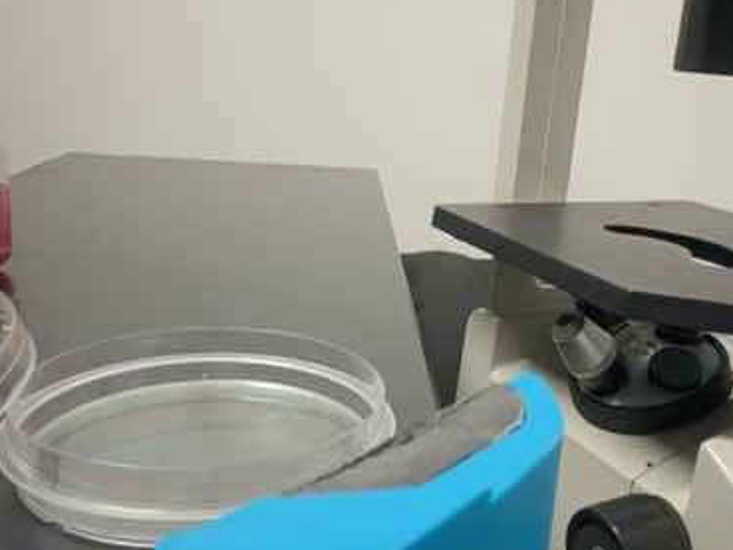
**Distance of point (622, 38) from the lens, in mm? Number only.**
801

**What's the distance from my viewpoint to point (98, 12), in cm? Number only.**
91.7

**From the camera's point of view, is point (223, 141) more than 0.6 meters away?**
yes

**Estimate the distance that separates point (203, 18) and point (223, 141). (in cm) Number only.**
12.5

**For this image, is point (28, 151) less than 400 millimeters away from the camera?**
no

